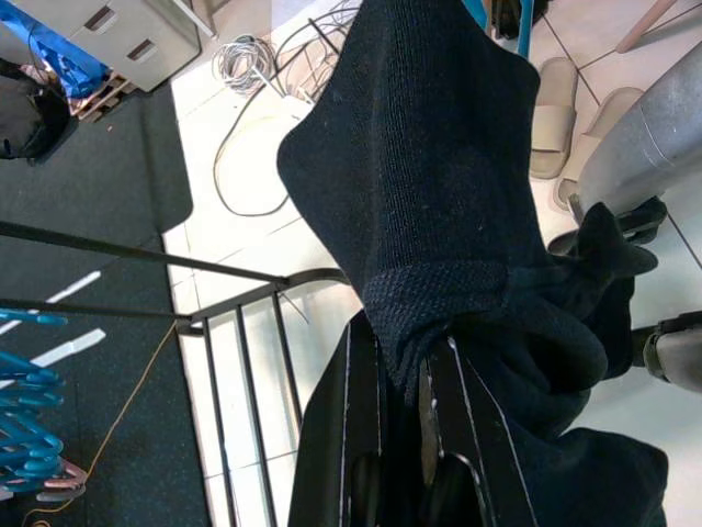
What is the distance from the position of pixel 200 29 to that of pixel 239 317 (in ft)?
3.44

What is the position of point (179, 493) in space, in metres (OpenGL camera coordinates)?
(-0.443, -0.585, -1.112)

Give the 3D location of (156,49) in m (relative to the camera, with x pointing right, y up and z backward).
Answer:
(-0.646, 0.688, -1.437)

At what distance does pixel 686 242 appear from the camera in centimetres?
80.3

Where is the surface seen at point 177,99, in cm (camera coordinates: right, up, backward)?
(-60.0, 54.8, -149.5)

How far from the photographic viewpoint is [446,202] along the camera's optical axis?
94 millimetres

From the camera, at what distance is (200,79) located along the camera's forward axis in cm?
146.4

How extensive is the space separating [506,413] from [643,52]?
111.6 cm

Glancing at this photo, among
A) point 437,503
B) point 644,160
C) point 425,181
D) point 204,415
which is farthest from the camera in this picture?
point 204,415

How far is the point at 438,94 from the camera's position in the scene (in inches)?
3.97

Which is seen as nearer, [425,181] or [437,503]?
[437,503]

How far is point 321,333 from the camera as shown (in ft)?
3.49

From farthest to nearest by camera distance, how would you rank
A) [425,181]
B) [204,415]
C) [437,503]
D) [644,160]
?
[204,415] → [644,160] → [425,181] → [437,503]

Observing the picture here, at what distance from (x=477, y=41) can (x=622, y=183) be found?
0.45m

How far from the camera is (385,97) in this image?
0.10 meters

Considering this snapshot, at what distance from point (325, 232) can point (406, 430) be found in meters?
0.07

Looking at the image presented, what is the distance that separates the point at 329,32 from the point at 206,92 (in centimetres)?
46.1

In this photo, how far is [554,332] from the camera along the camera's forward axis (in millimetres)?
112

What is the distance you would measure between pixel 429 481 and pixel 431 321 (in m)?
0.03

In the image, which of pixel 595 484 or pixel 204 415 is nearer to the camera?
pixel 595 484

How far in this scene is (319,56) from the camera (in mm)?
1244

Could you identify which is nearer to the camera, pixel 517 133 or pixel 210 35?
pixel 517 133

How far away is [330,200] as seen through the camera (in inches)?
5.00
